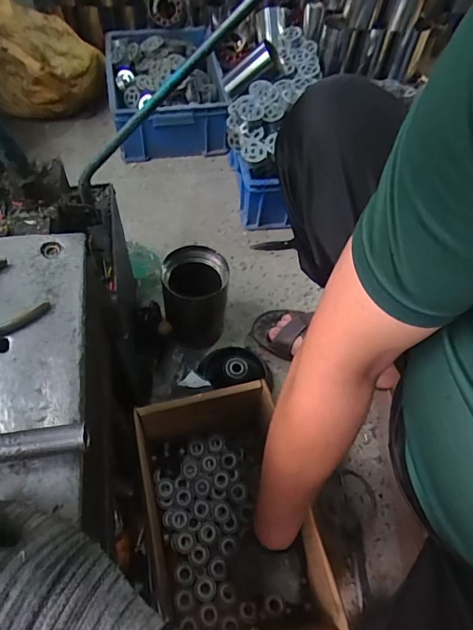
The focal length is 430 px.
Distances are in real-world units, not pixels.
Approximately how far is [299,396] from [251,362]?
0.402 meters

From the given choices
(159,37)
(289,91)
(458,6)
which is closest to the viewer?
(289,91)

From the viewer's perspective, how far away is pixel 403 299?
305 mm

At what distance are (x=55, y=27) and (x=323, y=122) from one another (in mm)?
1141

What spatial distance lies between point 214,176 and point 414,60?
2.097 ft

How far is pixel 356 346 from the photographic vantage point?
0.346 meters

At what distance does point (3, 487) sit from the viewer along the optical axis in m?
0.280

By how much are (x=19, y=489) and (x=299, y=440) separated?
236 millimetres

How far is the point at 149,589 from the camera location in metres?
0.596

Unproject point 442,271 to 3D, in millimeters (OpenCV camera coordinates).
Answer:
(131, -28, 277)

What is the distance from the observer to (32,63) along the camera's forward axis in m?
1.016

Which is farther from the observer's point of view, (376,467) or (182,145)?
(182,145)

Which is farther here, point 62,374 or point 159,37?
point 159,37

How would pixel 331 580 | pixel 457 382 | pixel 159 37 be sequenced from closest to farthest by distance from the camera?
pixel 457 382 → pixel 331 580 → pixel 159 37

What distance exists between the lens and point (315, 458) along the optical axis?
408 mm

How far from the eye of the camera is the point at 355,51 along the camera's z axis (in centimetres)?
116.9

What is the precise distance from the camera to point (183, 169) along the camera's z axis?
3.857ft

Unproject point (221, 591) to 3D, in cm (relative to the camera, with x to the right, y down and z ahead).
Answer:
(-2.3, 39.9, 61.0)

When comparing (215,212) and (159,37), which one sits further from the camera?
(159,37)

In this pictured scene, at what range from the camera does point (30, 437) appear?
28.3 cm

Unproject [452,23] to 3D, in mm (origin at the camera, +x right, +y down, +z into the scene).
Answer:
(739, -999, 1500)

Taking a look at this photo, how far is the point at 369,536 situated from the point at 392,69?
1183mm

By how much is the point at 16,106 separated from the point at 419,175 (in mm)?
1234
